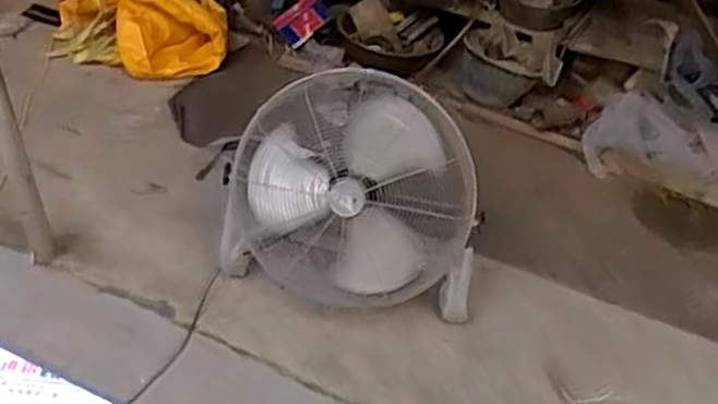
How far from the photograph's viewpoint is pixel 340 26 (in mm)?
2655

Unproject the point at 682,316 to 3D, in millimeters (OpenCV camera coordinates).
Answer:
(848, 299, 2006)

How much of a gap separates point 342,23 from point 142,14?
2.212ft

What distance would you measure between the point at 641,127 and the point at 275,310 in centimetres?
136.9

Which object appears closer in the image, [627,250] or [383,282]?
[383,282]

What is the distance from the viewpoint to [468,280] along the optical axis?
6.023 ft

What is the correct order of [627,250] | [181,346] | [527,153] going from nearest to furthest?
1. [181,346]
2. [627,250]
3. [527,153]

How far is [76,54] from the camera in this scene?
2.618 m

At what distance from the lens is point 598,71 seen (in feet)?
8.756

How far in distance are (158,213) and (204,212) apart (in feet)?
0.434

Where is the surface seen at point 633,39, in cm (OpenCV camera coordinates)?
(94.1, -55.6, 262.4)

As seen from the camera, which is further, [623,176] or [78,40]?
[78,40]

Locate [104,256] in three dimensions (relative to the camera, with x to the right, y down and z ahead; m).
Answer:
(-0.669, 0.142, 2.009)

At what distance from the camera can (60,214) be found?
6.980ft

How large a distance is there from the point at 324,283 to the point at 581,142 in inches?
42.06

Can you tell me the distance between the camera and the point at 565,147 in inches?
96.28

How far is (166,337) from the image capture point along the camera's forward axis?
1876 millimetres

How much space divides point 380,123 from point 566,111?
1.075 meters

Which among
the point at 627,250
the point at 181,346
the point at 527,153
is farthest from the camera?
the point at 527,153

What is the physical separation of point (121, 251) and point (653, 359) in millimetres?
1386

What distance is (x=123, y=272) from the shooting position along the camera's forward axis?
198.2cm

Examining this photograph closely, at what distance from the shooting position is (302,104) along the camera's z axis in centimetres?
174.4

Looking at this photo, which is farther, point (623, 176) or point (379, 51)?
point (379, 51)
